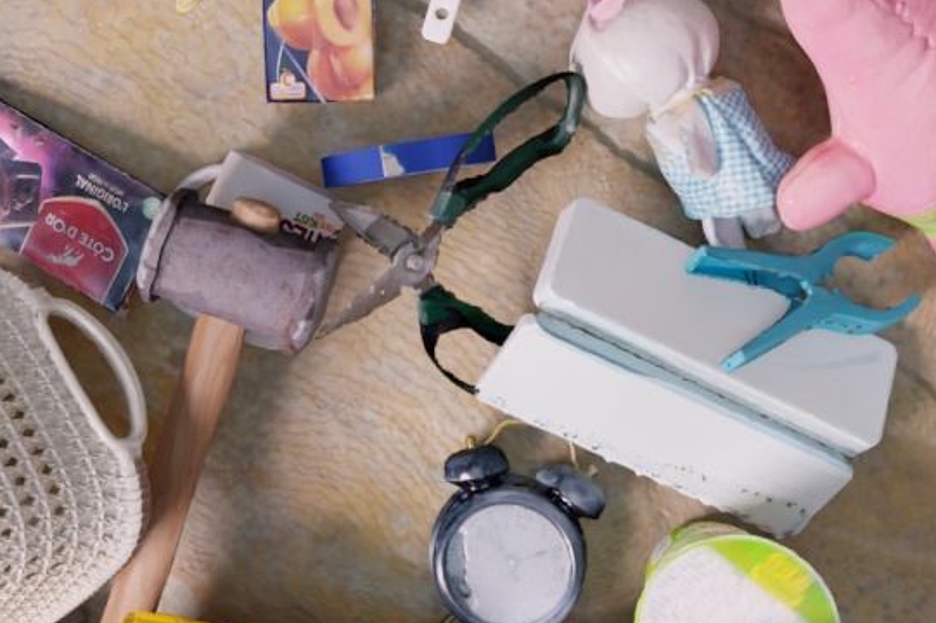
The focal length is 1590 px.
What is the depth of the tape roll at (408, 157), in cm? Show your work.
Edges: (320, 172), (495, 145)
Actual span ~ 9.6 cm
Span in the image = sqrt((495 - 320)**2 + (172 - 145)**2) = 177 px
Distance from the camera = focal length * actual span / span in the image = 1590 * 9.6 / 177 = 86.2 cm
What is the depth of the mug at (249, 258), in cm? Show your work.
Edges: (170, 211), (332, 285)
Actual span ~ 10.0 cm
Span in the image = sqrt((332 - 170)**2 + (285 - 211)**2) = 178 px
Distance from the camera = focal length * actual span / span in the image = 1590 * 10.0 / 178 = 89.3 cm
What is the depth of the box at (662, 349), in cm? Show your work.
Edges: (537, 280), (879, 442)
Actual span ~ 20.3 cm
Span in the image = sqrt((879 - 537)**2 + (442 - 280)**2) = 378 px
Distance from the camera = focal length * actual span / span in the image = 1590 * 20.3 / 378 = 85.4 cm
